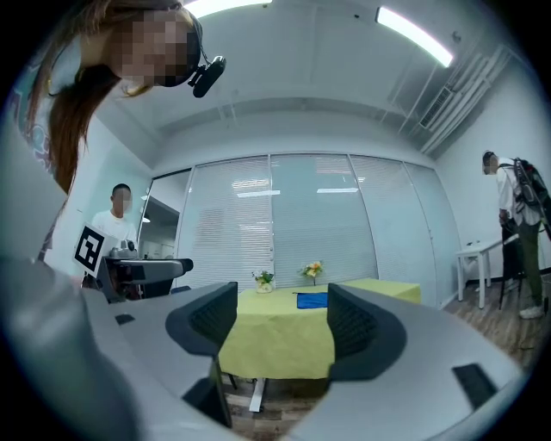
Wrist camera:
The spot at [363, 137] is at a depth of 1.67 metres.
The range from the camera to the spot at [244, 251] is 1.24 metres.
Of the spot at [333, 203] and the towel near [311, 300], the shallower in depth is the towel near [311, 300].
